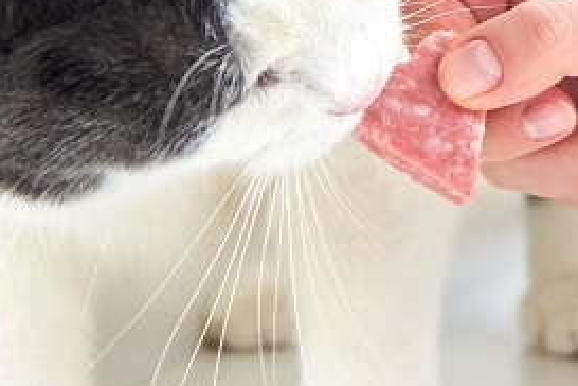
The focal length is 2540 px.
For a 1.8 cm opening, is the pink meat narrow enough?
No
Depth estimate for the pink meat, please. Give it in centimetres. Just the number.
67.9
